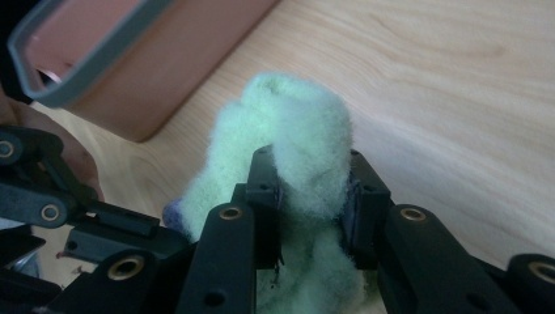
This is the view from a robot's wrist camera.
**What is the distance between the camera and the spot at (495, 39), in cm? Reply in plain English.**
The distance from the camera to the spot at (495, 39) is 17.7 cm.

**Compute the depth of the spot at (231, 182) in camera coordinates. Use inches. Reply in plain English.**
The spot at (231, 182) sits 3.6 in from the camera.

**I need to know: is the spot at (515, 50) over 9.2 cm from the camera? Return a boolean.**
true

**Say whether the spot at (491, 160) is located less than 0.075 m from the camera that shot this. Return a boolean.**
false

